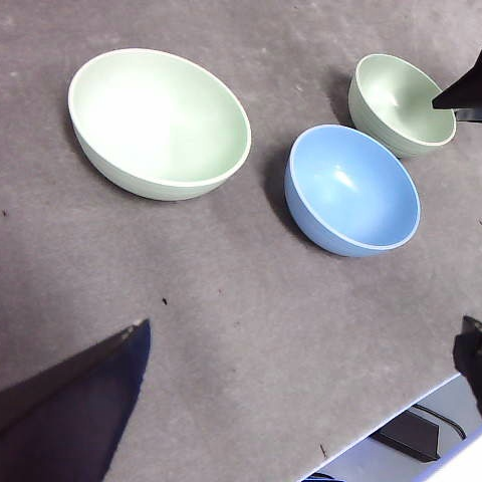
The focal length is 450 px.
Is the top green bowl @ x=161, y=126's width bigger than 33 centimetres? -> no
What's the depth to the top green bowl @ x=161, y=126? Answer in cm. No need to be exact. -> Close to 41 centimetres.
